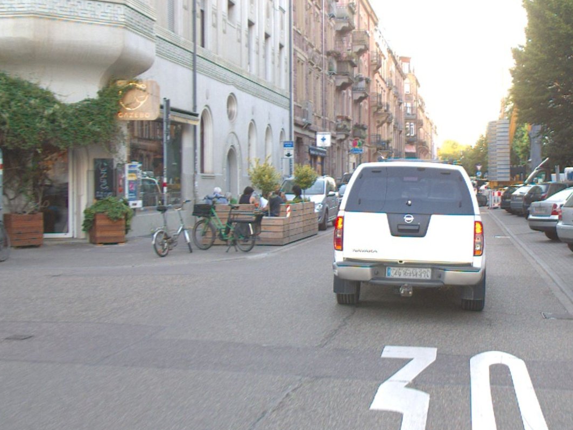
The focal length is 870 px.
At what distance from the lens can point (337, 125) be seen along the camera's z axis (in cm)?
5684

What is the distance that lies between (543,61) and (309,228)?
16.5m

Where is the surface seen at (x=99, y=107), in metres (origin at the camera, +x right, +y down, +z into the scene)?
(-4.23, -2.34, 20.06)

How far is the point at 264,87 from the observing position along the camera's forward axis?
3643 centimetres

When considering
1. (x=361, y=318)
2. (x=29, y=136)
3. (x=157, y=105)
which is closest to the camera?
(x=361, y=318)

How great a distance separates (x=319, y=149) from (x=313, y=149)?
5.66 feet

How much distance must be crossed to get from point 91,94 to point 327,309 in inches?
445

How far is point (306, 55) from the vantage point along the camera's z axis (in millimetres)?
45456

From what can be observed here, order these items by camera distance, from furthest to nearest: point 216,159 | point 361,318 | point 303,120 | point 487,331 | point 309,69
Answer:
1. point 309,69
2. point 303,120
3. point 216,159
4. point 361,318
5. point 487,331

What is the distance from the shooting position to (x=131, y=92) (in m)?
20.2

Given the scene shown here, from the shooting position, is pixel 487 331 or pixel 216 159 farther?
pixel 216 159

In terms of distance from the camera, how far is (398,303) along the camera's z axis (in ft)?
35.7

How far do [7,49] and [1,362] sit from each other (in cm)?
1268

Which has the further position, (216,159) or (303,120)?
(303,120)

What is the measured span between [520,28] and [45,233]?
28.0m

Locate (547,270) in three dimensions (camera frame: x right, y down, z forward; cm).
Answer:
(461, 95, 1510)

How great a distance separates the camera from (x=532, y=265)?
15890mm

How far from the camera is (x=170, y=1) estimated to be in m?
25.7

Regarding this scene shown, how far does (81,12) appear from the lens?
62.3ft

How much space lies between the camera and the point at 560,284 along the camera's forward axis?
42.9 ft

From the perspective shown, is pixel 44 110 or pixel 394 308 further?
pixel 44 110

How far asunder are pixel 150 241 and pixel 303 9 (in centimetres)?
2697

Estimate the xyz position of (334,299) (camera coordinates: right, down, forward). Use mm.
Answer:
(620, 1022, 11088)
